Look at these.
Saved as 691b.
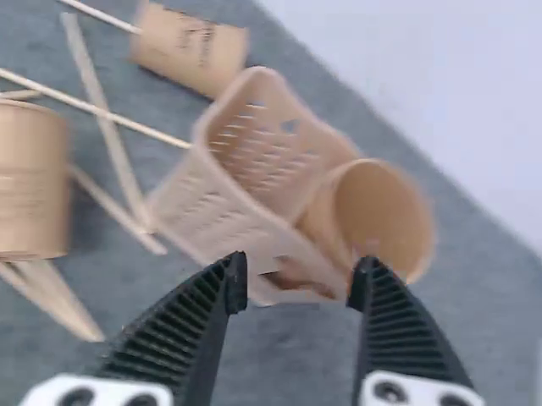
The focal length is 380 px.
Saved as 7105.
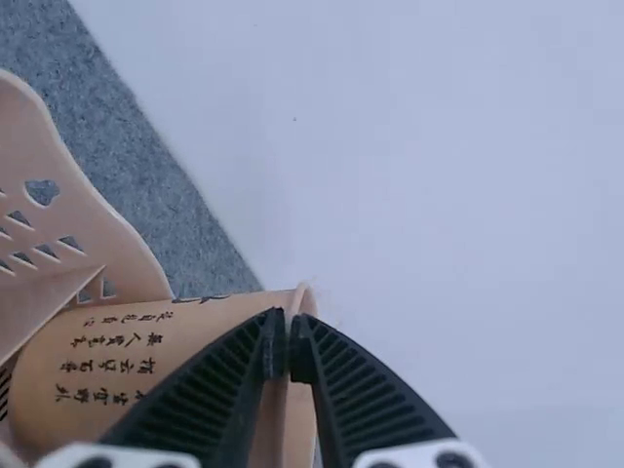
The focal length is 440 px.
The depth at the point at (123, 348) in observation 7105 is 0.15 metres.
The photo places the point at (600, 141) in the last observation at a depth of 0.33 metres.
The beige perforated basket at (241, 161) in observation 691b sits 0.29 metres from the camera.
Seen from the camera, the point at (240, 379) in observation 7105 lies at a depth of 0.10 metres.
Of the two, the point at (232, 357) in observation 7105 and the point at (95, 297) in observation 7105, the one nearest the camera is the point at (232, 357) in observation 7105.
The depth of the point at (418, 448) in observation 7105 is 0.08 metres.
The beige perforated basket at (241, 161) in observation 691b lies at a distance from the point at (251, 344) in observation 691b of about 0.16 metres.
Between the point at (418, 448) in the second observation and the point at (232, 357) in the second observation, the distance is 0.05 metres.
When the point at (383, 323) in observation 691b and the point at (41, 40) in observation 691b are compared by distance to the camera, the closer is the point at (383, 323) in observation 691b.
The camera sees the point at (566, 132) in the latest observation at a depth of 0.33 metres.
